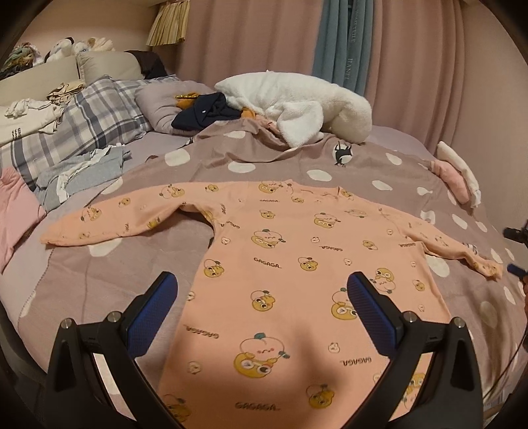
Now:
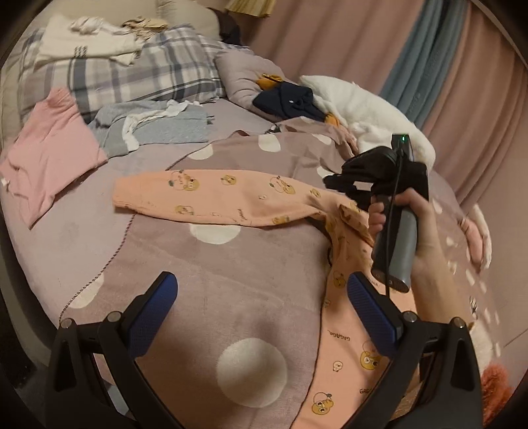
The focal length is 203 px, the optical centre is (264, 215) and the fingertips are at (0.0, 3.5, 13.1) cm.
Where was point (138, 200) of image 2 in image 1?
[57, 236]
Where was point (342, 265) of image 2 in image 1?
[221, 252]
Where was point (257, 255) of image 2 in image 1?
[130, 258]
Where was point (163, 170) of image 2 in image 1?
[80, 209]
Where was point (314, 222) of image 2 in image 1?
[193, 215]
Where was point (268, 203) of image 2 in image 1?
[146, 211]
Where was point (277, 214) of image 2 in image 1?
[151, 218]
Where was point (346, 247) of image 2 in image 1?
[227, 232]
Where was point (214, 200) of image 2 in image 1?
[110, 222]
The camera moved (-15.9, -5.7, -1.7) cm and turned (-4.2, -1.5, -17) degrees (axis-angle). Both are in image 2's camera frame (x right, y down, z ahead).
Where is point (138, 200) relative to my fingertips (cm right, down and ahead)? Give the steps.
In image 1: (57, 236)
Lens distortion: too large to triangulate
Estimated depth ≈ 21.3 cm
Right of the camera ≈ -15.3 cm
Down from the camera ≈ -1.9 cm
Offset = (right, down, depth) − fingertips = (-15.3, -1.9, 21.3) − (0.0, 3.5, 13.1) = (-15.3, -5.4, 8.2) cm
If I closed now, would that point be between the fingertips? no
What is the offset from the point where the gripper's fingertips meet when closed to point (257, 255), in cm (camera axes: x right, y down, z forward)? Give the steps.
In image 1: (130, 258)
Lens distortion: too large to triangulate
Estimated depth ≈ 23.2 cm
Right of the camera = (x − centre x) × depth / focal length = (257 − 264) × 23.2 / 203 = -0.8 cm
Down from the camera = (y − centre y) × depth / focal length = (255 − 215) × 23.2 / 203 = 4.6 cm
Offset = (right, down, depth) − fingertips = (-0.8, 4.6, 23.2) − (0.0, 3.5, 13.1) = (-0.8, 1.1, 10.1) cm
If I closed now, would that point be between the fingertips? no
